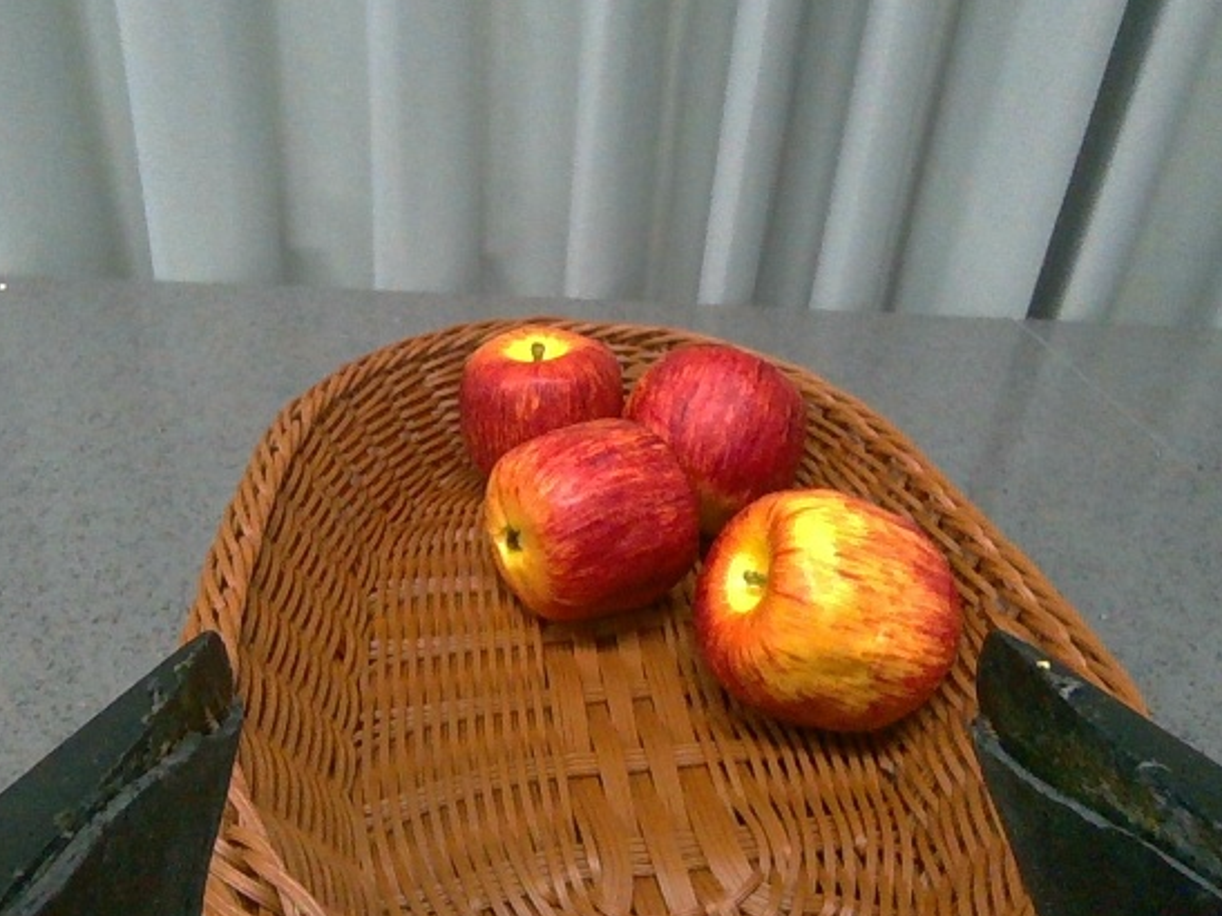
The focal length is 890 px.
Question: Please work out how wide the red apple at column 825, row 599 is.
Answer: 7.3cm.

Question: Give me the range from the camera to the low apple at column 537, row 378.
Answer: 33.9cm.

